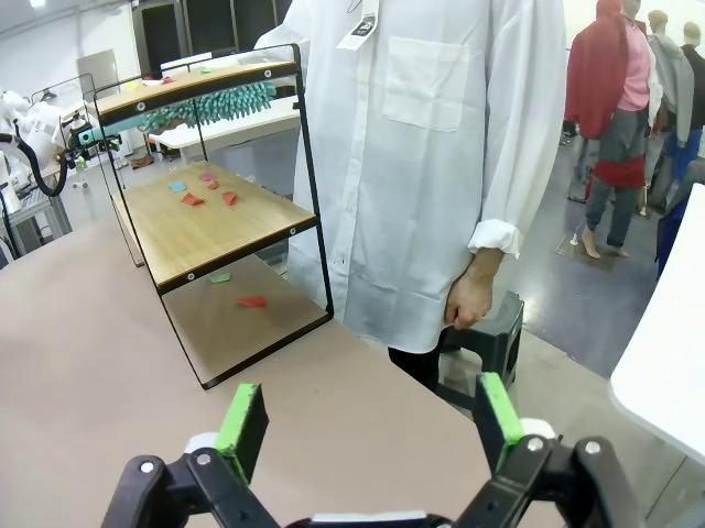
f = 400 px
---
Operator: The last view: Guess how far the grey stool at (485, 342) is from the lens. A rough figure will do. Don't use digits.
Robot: one thousand one hundred thirty-five millimetres
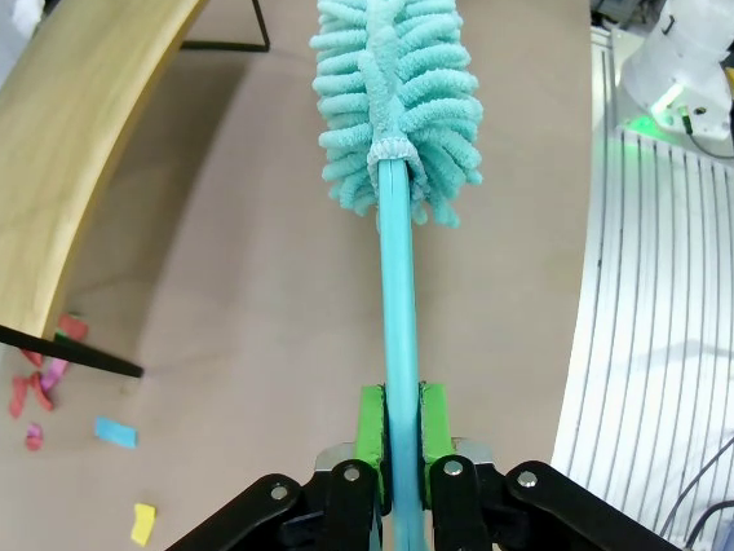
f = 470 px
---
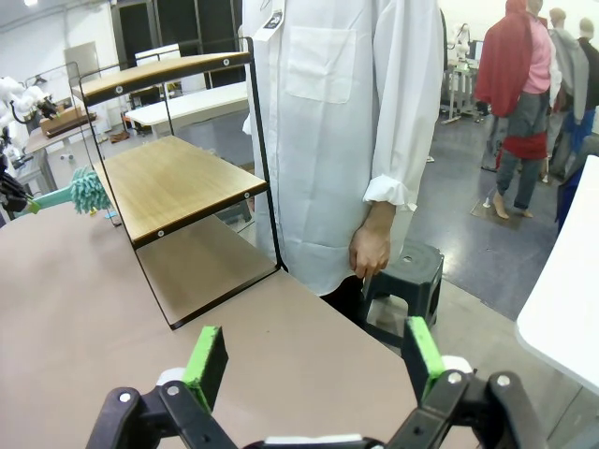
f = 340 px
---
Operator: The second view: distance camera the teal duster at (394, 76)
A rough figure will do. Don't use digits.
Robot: one hundred fifty millimetres
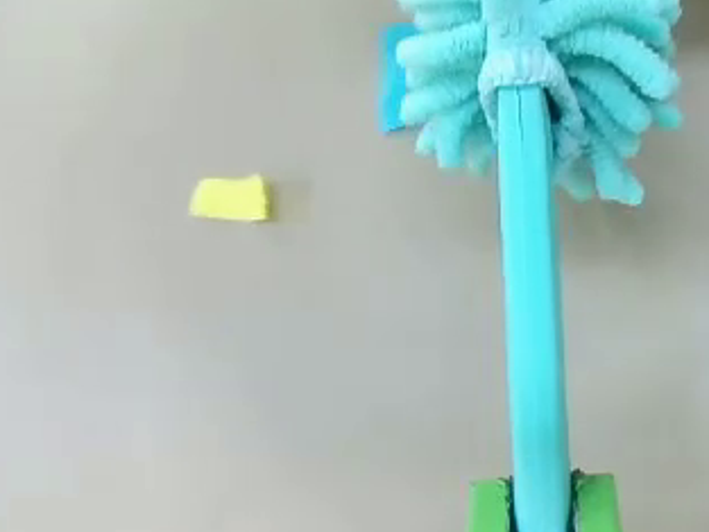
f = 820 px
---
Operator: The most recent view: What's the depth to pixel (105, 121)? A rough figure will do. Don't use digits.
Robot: four hundred thirty millimetres
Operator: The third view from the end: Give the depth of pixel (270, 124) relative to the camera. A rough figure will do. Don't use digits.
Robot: four hundred ninety-three millimetres
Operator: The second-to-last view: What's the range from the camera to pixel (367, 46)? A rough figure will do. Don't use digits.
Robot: four hundred seventy-nine millimetres
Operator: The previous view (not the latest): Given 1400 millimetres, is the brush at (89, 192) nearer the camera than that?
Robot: yep
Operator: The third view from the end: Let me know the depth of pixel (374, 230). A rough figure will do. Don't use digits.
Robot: four hundred fifty-two millimetres
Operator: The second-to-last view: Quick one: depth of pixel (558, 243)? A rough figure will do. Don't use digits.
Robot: five hundred fifty millimetres
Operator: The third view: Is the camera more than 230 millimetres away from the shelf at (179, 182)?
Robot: yep
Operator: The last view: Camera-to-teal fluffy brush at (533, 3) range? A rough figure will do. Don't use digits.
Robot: one hundred forty-seven millimetres
